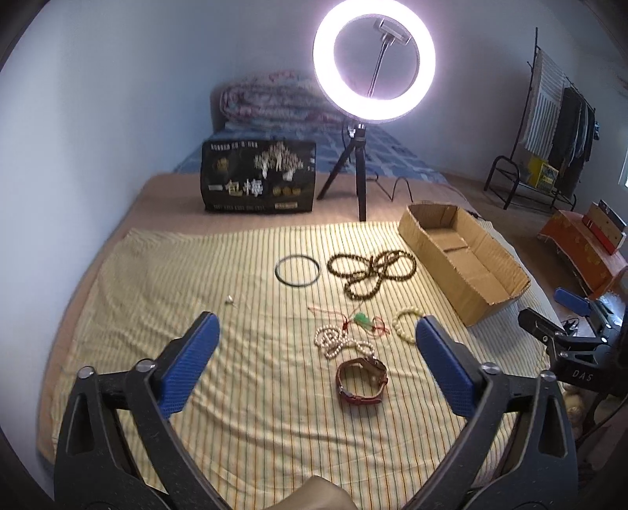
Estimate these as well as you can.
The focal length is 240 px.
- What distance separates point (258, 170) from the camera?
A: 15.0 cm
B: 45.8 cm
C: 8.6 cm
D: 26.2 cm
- B
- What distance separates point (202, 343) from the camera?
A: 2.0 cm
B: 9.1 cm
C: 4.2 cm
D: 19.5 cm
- B
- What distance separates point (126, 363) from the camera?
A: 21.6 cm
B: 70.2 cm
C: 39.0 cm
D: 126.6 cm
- A
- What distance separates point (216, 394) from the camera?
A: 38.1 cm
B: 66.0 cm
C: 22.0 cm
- C
